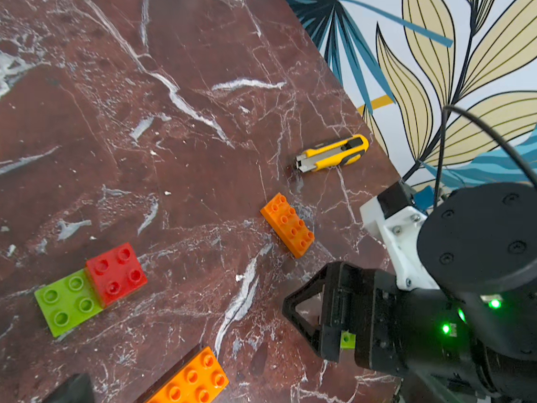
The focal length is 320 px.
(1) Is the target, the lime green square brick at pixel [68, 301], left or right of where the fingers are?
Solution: left
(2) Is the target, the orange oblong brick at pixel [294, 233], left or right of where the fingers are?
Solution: right
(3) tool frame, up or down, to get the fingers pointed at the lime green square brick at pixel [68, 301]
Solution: down
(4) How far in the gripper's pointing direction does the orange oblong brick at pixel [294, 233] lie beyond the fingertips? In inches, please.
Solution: about 9.2 inches
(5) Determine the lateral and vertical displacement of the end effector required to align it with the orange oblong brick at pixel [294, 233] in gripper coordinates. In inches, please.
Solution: 2.0 inches to the right, 3.7 inches down
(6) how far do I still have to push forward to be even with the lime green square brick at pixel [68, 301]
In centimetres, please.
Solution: about 10.7 centimetres
